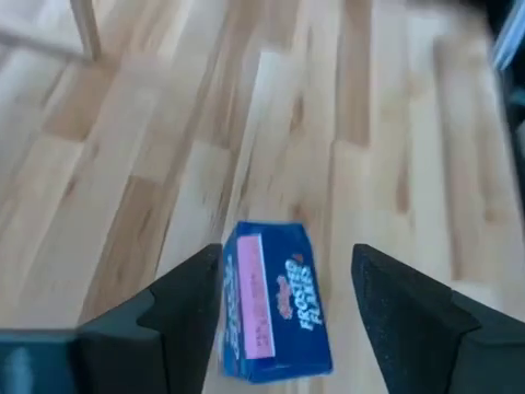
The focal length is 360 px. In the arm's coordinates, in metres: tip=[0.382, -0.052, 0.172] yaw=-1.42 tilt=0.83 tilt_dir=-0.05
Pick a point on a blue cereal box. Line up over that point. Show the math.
Blue cereal box: at (276, 349)
Going straight down, the gripper lands at: (256, 298)
Offset right in the picture ≈ 0.009 m
Offset up in the picture ≈ -0.022 m
Picture right, in the arm's axes = (cos(yaw), sin(yaw)) = (cos(-1.42), sin(-1.42)) = (0.150, -0.989)
Picture up, in the arm's axes = (-sin(yaw), cos(yaw)) = (0.989, 0.150)
Move = offset right × picture right + offset up × picture up = 0.009 × (0.150, -0.989) + (-0.022) × (0.989, 0.150) = (-0.020, -0.012) m
Goal = tip + move = (0.382, -0.052) + (-0.020, -0.012) = (0.362, -0.064) m
Length of the move = √((-0.020)² + (-0.012)²) = 0.023 m
Already lined up (within 0.02 m)? 0.023 ≥ 0.02, so no
